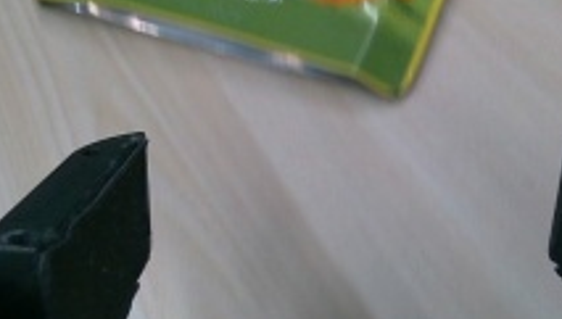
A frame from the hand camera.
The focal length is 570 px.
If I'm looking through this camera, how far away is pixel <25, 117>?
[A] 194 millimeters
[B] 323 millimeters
[A]
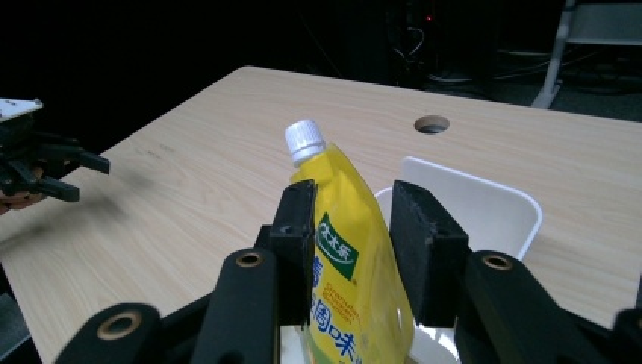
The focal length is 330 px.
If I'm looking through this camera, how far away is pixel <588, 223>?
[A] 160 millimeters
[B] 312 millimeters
[B]
